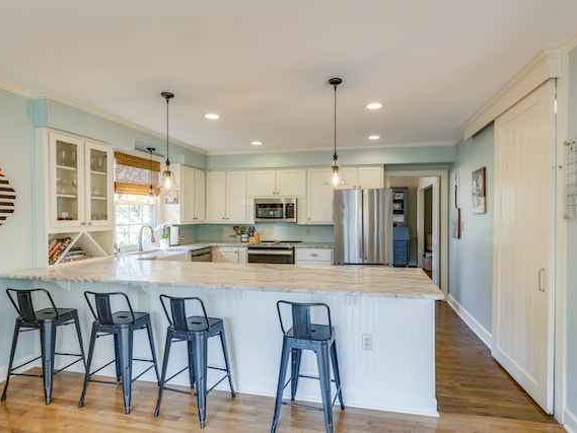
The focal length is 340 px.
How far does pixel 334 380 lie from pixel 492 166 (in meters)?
2.55

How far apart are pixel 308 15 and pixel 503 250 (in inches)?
96.4

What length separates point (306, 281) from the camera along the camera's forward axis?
2404mm

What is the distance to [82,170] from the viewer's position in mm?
3367

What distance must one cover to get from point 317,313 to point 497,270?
174cm

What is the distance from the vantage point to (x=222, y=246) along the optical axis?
534 centimetres

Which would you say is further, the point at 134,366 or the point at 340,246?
the point at 340,246

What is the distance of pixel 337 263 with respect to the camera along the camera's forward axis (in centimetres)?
465

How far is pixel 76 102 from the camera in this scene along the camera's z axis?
10.4ft

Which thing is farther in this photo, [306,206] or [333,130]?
[306,206]

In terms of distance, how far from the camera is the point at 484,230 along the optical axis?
357 centimetres

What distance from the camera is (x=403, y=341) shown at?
2.34m

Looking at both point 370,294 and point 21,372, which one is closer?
point 370,294

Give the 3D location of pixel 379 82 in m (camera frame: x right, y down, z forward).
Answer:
(0.71, -1.03, 2.64)

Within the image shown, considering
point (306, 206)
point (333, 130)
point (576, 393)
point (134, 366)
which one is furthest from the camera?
point (306, 206)

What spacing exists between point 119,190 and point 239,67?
259 centimetres

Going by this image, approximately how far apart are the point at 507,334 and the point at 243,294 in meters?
2.24

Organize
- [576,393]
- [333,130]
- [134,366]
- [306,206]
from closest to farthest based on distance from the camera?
[576,393] < [134,366] < [333,130] < [306,206]

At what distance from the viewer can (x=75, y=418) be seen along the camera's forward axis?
7.62ft

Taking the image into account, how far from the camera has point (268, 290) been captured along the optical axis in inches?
87.1

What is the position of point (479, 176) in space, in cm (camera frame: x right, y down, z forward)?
(205, -43, 365)

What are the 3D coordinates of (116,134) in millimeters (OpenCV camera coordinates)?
(-1822, -870, 3702)

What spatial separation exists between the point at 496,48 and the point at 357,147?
2.91 meters
